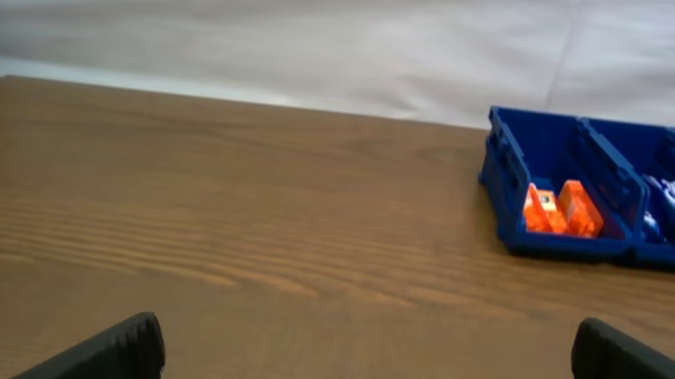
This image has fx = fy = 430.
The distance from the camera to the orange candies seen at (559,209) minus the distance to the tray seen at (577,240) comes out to 2.3 in.
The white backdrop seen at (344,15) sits 20.7 in from the camera.
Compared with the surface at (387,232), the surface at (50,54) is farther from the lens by 8.9 in.
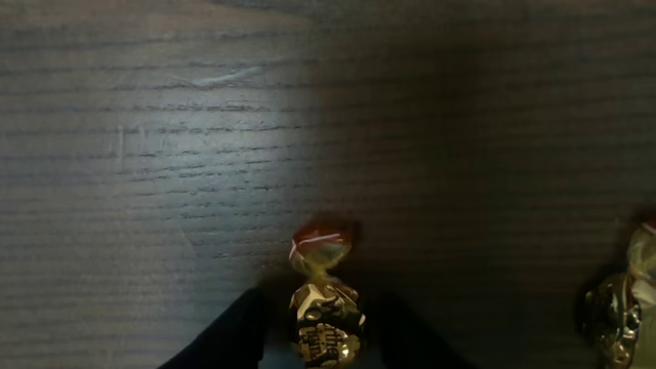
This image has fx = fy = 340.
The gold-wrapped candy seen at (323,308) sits 3.0 in from the camera.
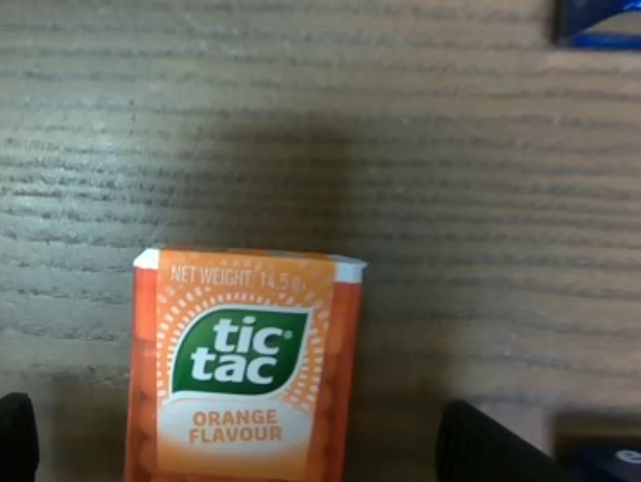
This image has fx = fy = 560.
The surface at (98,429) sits 3.9 in from the camera.
